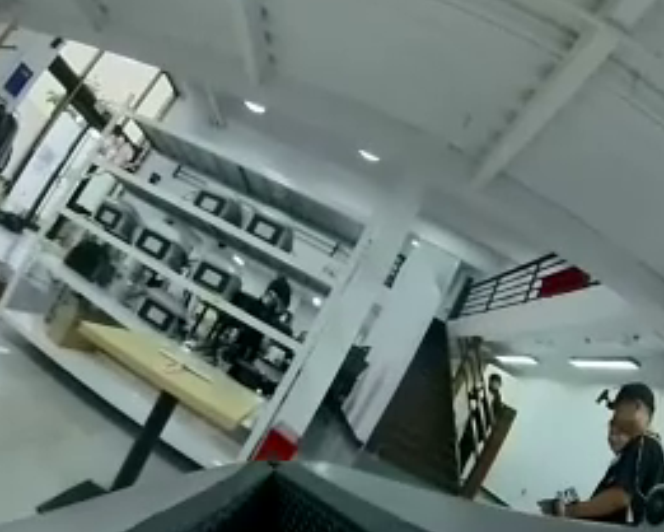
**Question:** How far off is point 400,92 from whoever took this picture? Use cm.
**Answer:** About 267 centimeters.

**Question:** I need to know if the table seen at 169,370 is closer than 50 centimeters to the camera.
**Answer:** nope

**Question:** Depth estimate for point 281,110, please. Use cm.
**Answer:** That's 299 centimeters.

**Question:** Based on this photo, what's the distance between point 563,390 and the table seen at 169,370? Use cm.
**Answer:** Around 590 centimeters.

